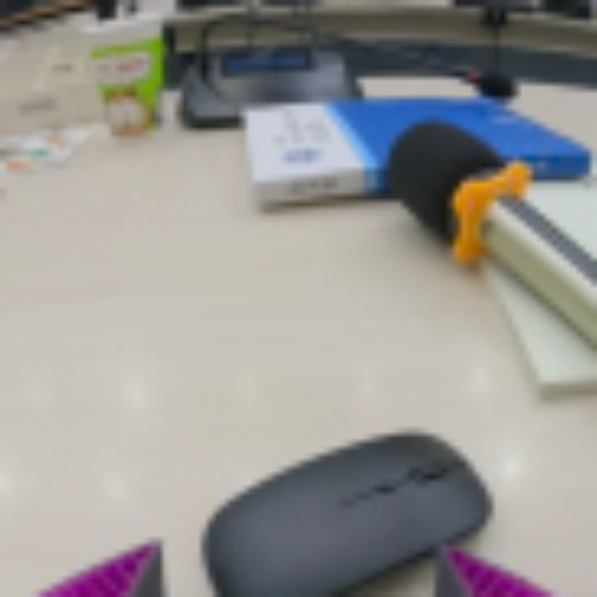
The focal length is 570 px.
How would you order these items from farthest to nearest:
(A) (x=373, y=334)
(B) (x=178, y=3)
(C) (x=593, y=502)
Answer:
(B) (x=178, y=3), (A) (x=373, y=334), (C) (x=593, y=502)

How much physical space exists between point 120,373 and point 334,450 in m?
0.132

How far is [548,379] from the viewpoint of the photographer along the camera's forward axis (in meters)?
0.259

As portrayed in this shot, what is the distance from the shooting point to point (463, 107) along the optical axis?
559 millimetres

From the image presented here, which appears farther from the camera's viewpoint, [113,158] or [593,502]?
[113,158]

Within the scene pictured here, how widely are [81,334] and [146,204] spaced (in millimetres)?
170

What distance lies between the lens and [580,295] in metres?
0.268

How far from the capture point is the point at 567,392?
0.262 metres

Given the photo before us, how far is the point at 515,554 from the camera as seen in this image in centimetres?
19.4

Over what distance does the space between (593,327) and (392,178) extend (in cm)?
17.0

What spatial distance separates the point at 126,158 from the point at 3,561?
1.450 ft

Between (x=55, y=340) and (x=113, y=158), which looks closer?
(x=55, y=340)

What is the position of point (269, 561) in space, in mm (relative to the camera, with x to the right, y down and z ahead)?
(-10, 90, 182)

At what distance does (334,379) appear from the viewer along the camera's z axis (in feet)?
0.921

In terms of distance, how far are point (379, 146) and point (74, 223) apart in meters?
0.261

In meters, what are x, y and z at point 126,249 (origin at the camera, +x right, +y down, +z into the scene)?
(-0.124, -0.036, 0.398)

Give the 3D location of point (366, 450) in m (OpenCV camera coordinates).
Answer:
(0.027, 0.060, 0.219)

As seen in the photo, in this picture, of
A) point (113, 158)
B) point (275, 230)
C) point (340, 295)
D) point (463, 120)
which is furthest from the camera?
point (113, 158)

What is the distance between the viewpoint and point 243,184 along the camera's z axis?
0.476 m

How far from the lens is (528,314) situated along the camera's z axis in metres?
0.303

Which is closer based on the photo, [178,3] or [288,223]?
[288,223]

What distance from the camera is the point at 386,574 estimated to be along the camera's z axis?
18.1 centimetres

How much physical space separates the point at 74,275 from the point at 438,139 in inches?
10.27
